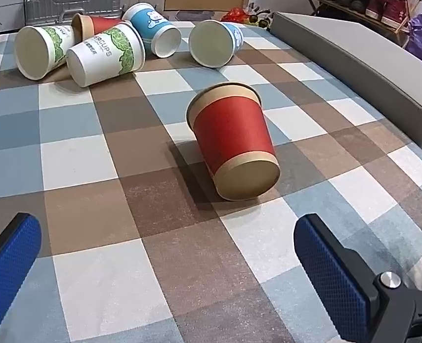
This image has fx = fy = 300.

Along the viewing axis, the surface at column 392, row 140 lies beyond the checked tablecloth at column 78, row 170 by 137mm.
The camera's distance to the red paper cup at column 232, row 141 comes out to 225mm.
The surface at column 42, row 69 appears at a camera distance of 320mm.
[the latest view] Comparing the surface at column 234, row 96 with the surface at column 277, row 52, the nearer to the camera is the surface at column 234, row 96.
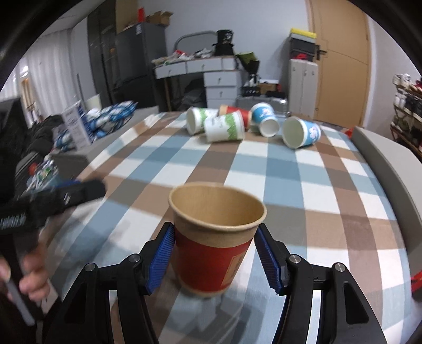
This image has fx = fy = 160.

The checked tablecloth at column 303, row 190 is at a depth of 233mm.
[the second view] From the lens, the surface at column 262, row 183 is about 251mm away.
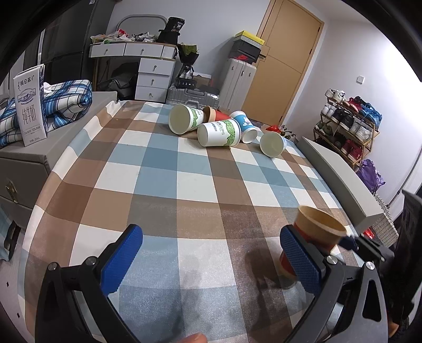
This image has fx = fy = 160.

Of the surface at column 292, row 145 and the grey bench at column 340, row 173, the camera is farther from the surface at column 292, row 145.
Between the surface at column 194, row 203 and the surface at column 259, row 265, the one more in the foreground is the surface at column 259, row 265.
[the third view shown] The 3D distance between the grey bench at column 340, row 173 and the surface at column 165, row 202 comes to 555mm.
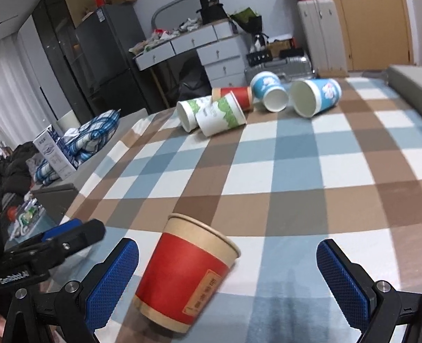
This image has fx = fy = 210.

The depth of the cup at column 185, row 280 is 135mm.
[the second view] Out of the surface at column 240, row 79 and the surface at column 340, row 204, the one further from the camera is the surface at column 240, row 79.
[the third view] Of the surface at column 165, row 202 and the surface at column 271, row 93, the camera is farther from the surface at column 271, row 93.
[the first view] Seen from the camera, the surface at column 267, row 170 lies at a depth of 226mm.
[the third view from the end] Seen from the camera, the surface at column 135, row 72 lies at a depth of 1494mm.
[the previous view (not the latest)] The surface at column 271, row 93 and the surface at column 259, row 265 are 2355mm apart.
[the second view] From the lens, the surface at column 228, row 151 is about 335mm away.
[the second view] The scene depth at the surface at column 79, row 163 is 334mm.
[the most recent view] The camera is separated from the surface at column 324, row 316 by 117mm.
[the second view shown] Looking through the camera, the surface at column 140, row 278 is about 62mm away.
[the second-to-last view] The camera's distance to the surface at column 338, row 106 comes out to 1106mm.
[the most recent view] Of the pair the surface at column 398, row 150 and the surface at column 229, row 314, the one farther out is the surface at column 398, row 150.
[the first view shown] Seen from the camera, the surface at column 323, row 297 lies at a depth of 92mm.
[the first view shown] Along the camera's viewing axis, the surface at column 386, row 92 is 421mm out.
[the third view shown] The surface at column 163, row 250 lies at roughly 164mm from the camera.
